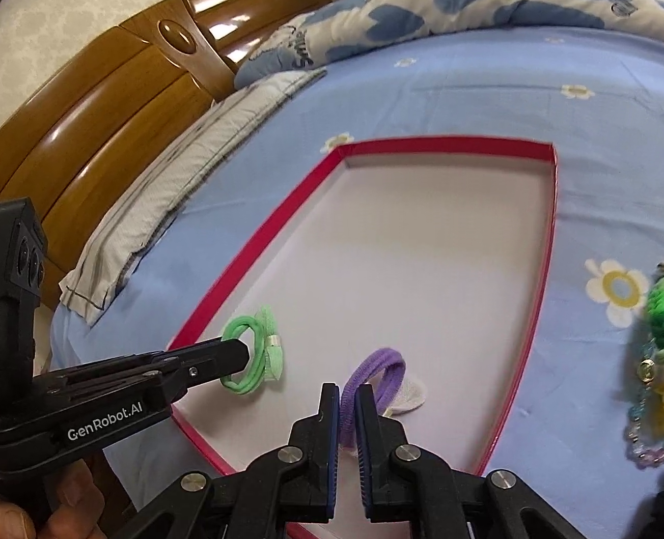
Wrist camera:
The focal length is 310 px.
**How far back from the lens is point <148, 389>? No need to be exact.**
about 4in

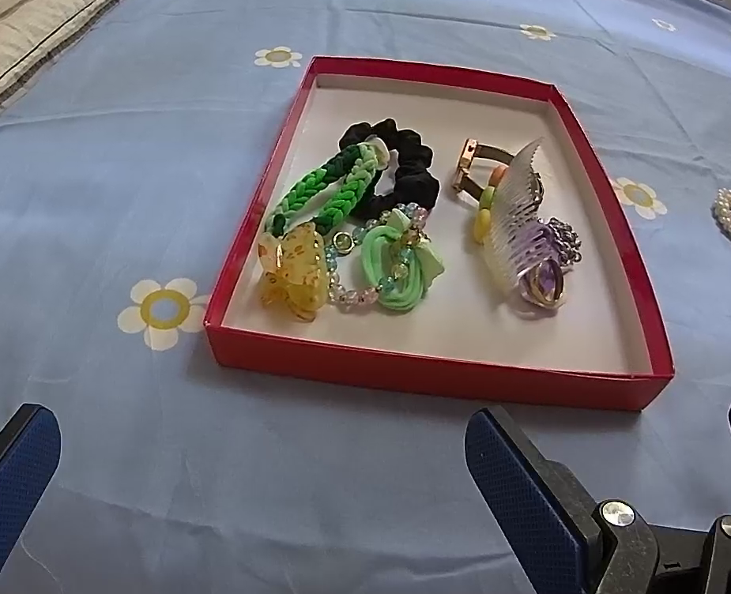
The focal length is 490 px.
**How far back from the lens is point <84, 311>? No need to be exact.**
about 9in

